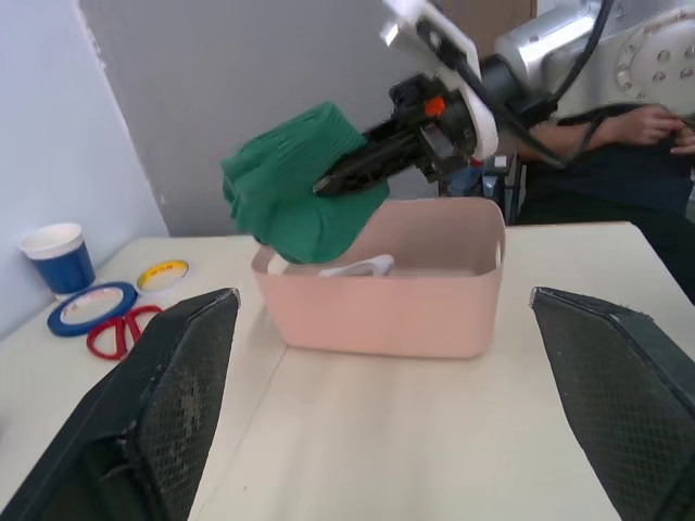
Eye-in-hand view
[INFO] the point at (x=421, y=33) z distance from camera: 22 cm
[INFO] the point at (x=483, y=119) camera depth: 24 cm
[INFO] the point at (x=675, y=164) or the point at (x=377, y=149) in front: the point at (x=377, y=149)
[INFO] farther from lens, the point at (x=306, y=234) or the point at (x=597, y=429): the point at (x=306, y=234)
